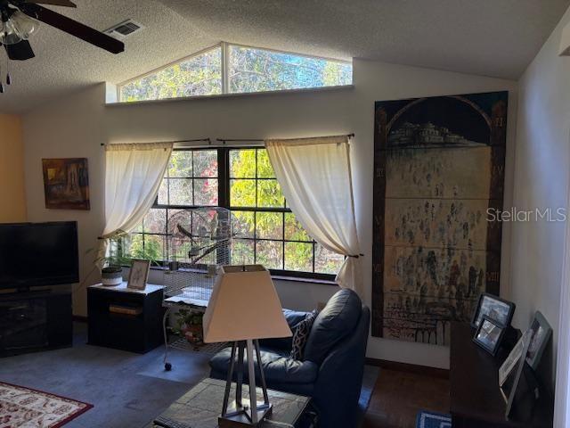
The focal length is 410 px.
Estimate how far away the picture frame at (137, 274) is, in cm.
397.5
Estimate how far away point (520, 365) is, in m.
1.587
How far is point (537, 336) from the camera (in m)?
1.732
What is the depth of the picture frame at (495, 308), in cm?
230.1
